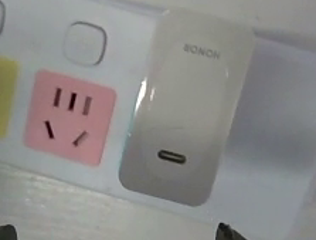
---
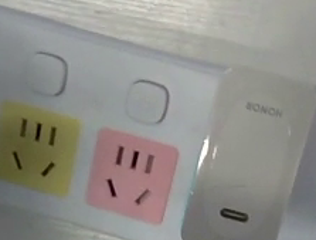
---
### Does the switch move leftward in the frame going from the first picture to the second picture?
no

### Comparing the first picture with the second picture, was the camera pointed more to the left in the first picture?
no

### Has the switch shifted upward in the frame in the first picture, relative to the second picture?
yes

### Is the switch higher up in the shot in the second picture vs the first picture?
no

